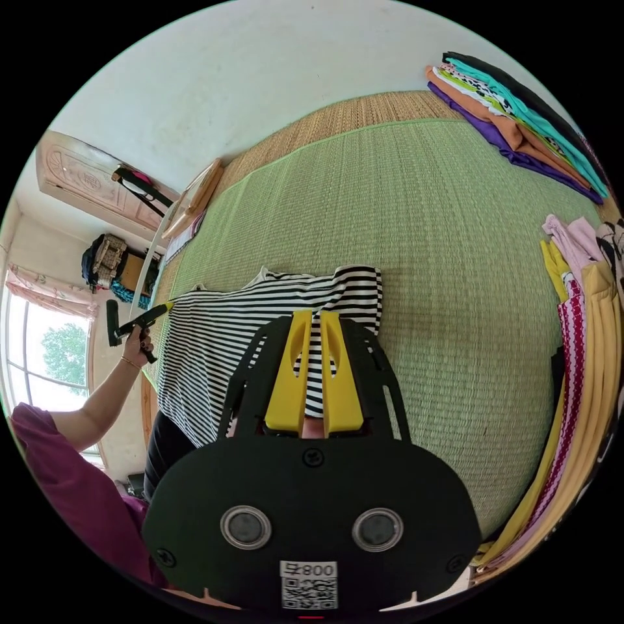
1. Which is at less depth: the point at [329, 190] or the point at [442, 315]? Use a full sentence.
Between the point at [329, 190] and the point at [442, 315], the one closer to the camera is the point at [442, 315].
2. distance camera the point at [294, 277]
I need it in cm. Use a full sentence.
The estimated depth of the point at [294, 277] from the camera is 27.4 centimetres.
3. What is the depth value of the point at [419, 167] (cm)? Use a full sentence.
The point at [419, 167] has a depth from the camera of 21.2 centimetres.
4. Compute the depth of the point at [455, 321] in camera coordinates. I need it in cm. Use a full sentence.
The distance from the camera to the point at [455, 321] is 16.0 centimetres.
